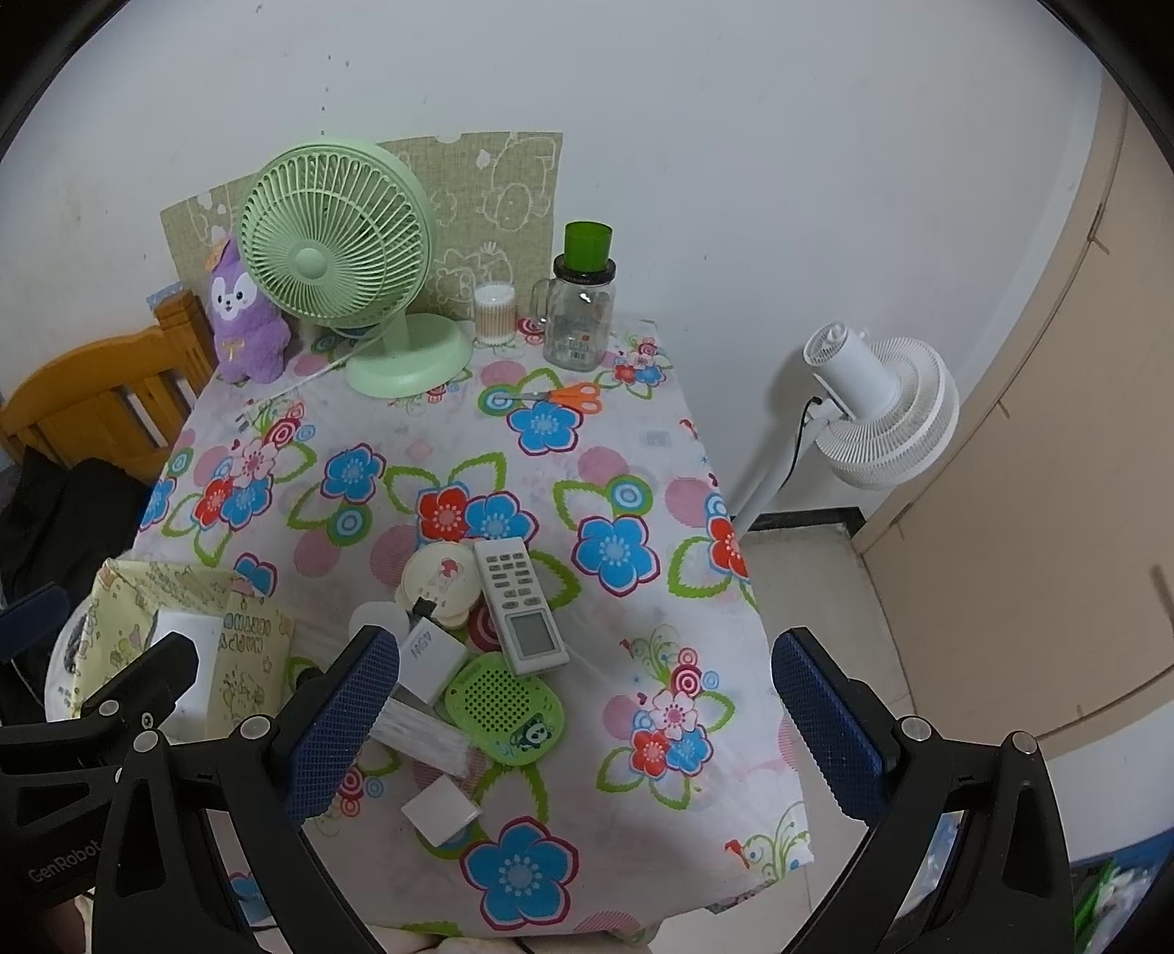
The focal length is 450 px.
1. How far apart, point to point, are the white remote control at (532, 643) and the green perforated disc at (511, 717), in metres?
The distance is about 0.061 m.
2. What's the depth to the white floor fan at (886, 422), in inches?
I'd estimate 23.3 in.
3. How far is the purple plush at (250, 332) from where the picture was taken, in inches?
Roughly 18.0 in.
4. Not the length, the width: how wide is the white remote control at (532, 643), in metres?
I'd say 0.045 m.
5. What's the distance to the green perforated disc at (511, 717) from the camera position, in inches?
Roughly 12.4 in.
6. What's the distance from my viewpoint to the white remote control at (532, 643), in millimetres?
About 335 mm from the camera.
